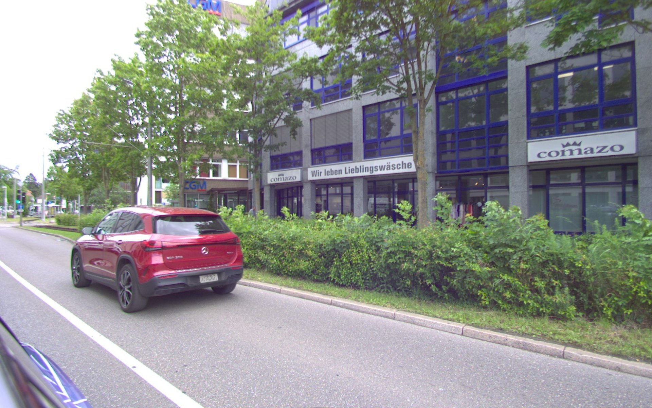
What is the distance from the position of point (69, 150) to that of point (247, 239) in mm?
41693

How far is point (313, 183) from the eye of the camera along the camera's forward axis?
804 inches

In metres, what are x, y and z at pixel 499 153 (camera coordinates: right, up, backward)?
(7.39, 1.97, -14.03)

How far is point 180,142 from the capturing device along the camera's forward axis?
1017 inches

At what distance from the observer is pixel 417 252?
5.31 m

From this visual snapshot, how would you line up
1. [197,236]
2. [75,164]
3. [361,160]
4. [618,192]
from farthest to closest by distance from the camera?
[75,164]
[361,160]
[618,192]
[197,236]

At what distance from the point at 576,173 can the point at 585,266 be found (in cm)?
1255

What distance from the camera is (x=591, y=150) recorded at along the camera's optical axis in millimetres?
11445

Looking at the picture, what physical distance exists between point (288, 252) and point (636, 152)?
38.3 ft

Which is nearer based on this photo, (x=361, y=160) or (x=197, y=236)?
(x=197, y=236)

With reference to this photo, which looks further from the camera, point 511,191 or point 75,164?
point 75,164

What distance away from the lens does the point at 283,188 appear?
26408mm

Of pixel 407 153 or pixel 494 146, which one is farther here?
pixel 407 153

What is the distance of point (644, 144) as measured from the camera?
10721 mm

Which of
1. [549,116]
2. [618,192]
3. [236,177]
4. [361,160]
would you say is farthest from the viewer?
[236,177]

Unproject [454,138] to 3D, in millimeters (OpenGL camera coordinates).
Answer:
(6029, 2808, -15272)

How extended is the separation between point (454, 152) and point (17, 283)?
15.4 m

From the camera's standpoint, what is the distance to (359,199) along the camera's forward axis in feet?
58.7

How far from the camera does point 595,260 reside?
399 centimetres

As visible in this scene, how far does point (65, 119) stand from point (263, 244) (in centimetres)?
4065

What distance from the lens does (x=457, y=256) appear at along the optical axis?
194 inches

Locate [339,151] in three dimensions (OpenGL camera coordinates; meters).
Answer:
(1.03, 2.79, -18.85)

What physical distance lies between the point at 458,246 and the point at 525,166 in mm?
10189
